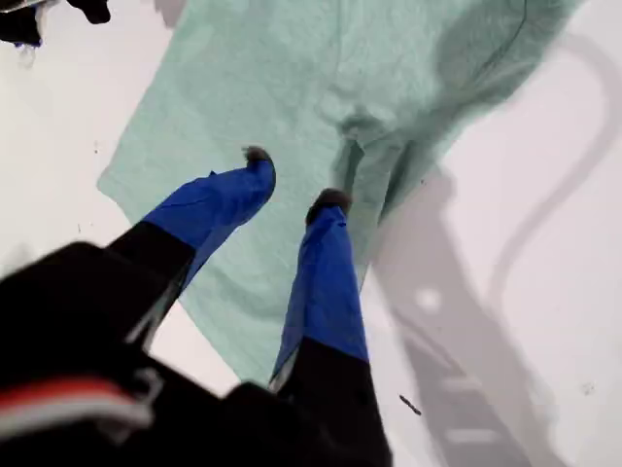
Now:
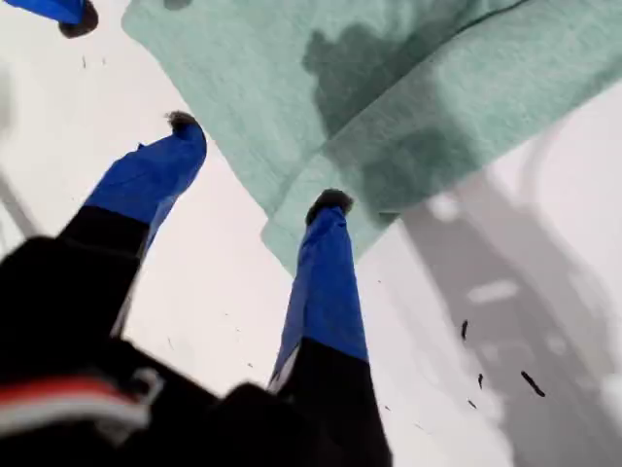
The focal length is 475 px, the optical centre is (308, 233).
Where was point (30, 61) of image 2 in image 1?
[50, 231]
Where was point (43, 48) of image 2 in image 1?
[60, 220]
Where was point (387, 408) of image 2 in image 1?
hidden
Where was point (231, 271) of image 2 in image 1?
[189, 363]
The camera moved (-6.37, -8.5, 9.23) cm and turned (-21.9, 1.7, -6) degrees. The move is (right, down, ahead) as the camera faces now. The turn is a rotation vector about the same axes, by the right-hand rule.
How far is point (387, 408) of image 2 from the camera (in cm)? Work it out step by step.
In image 1: hidden, so can't triangulate
Depth: about 29.2 cm
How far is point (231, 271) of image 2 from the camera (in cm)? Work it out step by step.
In image 1: (189, 363)
Lens distortion: small
Without the rotation = (189, 363) rotated by (21.9, -1.7, 6) degrees = (174, 165)
Parallax in y = 165 - 271 = -106 px
Pixels from centre = 165 - 233 = -68 px
Depth = (focal length * move down - pixels from centre * move ahead) / parallax = (475 * (-8.5) - (-68) * 9.23) / (-106) = (-4037.5 - (-627.64)) / (-106) = -3409.86 / (-106) = 32.2 cm
